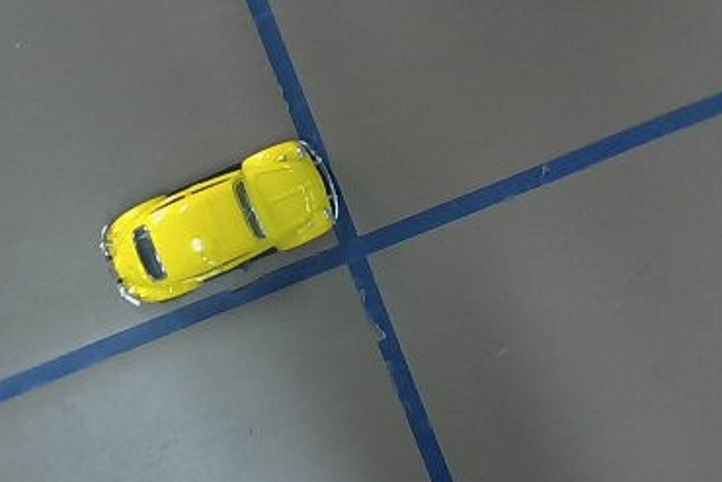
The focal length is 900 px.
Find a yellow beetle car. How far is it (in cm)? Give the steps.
Location: (272, 203)
Opposite edges: (113, 271), (329, 177)
Size in pixels = sqrt((329 - 113)^2 + (271 - 177)^2) = 236 px
Real size ≈ 11.0 cm
Depth = focal length * real size / size in pixels = 900 * 11.0 / 236 = 41.9 cm
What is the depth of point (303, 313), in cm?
44.5
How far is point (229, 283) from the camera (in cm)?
44.3
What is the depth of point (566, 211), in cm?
44.3
